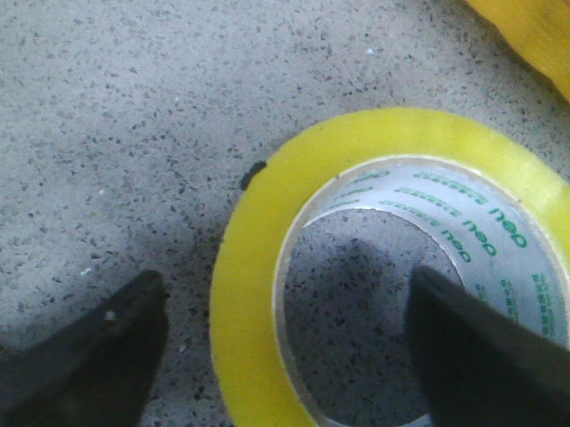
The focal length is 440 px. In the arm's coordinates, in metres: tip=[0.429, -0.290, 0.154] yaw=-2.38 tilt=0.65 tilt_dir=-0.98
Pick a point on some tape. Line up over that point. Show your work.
Tape: pixel (254, 268)
Going straight down, the gripper lands at: (283, 320)
Gap right in the image ~ -0.009 m
Gap up in the image ~ 0.012 m
Image right, in the arm's axes = (cos(yaw), sin(yaw)) = (cos(-2.38), sin(-2.38)) = (-0.724, -0.690)
Image up, in the arm's axes = (-sin(yaw), cos(yaw)) = (0.690, -0.724)
Move = gap right * image right + gap up * image up = -0.009 * (-0.724, -0.690) + 0.012 * (0.690, -0.724) = (0.015, -0.002) m
Goal = tip + move = (0.429, -0.290) + (0.015, -0.002) = (0.444, -0.292) m
Length of the move = sqrt(0.015**2 + (-0.002)**2) = 0.015 m
Lined up before moving (within 0.02 m)? 0.015 < 0.02, so yes
